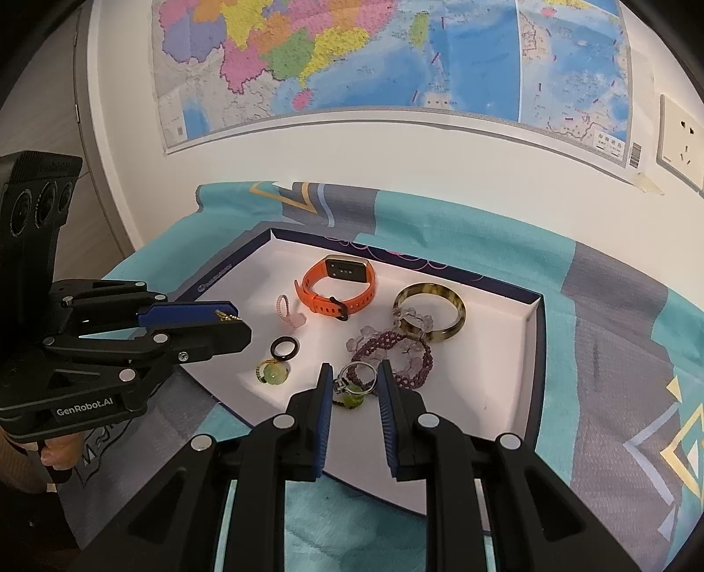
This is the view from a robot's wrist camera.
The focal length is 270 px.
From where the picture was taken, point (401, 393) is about 0.096 m away.
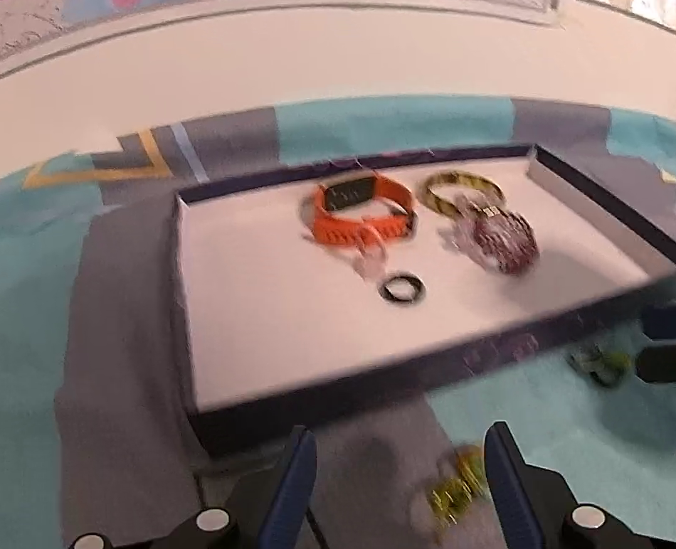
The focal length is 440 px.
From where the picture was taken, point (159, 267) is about 0.257 m away.
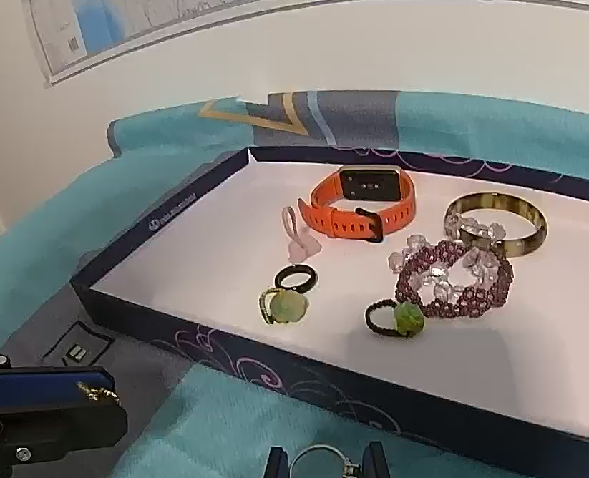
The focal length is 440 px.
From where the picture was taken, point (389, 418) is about 0.140 m away.
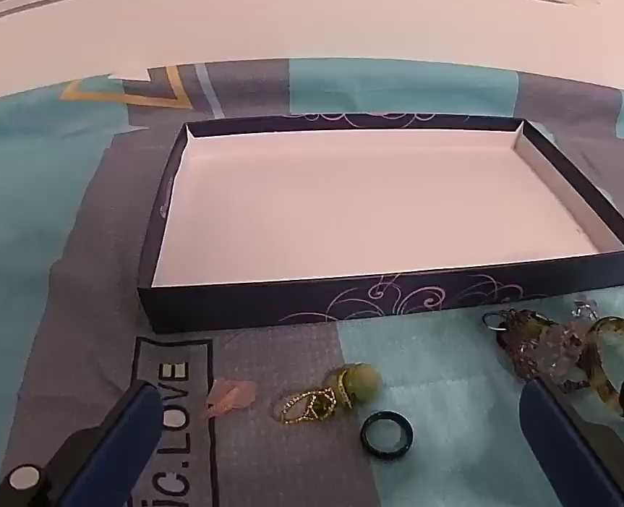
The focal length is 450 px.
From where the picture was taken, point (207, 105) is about 0.424 m away.
